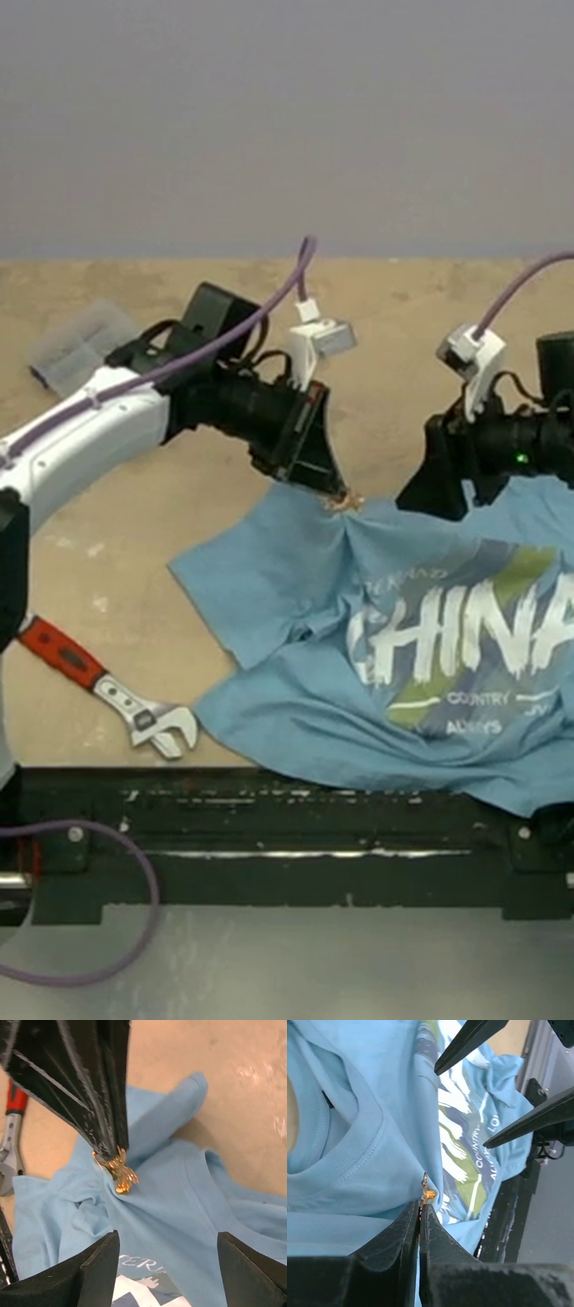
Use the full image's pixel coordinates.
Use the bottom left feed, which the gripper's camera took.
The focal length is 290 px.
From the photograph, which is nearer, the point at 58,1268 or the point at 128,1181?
the point at 58,1268

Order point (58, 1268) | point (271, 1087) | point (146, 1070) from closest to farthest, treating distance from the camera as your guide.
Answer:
point (58, 1268), point (271, 1087), point (146, 1070)

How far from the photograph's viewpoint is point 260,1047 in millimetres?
318

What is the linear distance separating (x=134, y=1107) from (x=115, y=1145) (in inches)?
7.83

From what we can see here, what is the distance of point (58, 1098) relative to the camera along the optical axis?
0.18 metres

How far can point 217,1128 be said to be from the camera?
317mm

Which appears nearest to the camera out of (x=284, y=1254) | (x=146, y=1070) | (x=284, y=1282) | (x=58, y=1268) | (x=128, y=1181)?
(x=284, y=1282)

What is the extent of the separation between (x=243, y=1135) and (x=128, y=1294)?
212mm

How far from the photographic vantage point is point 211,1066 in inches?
13.36

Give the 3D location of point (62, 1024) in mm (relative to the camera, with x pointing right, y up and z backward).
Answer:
(-34, 59, -126)

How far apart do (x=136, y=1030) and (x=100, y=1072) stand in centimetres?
28.8

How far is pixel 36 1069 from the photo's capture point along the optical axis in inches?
6.46

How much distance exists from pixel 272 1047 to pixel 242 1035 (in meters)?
0.04

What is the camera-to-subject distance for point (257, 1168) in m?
0.29

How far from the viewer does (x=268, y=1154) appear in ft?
0.94

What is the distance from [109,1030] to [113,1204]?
116mm

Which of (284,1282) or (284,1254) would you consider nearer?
(284,1282)

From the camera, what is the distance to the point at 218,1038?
34.5cm

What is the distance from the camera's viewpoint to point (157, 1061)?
37.4cm

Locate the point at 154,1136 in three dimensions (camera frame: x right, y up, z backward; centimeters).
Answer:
(0.9, 2.3, -24.2)

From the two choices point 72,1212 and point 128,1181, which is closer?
point 128,1181

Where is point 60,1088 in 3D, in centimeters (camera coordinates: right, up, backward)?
(-4.6, 4.2, -16.7)

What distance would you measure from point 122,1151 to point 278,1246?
0.554 feet
